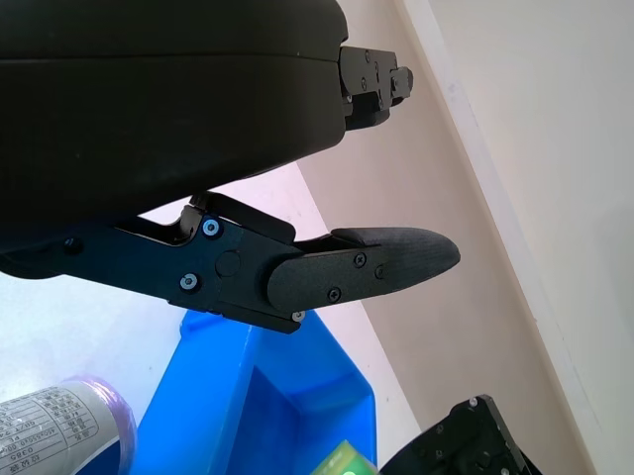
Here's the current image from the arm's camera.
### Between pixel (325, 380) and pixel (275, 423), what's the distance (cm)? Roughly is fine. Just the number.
5

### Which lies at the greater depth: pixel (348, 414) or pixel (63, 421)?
pixel (348, 414)

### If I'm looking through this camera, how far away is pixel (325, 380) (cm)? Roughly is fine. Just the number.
32

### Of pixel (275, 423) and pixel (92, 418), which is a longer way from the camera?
pixel (275, 423)

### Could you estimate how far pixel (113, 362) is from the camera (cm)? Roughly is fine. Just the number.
21

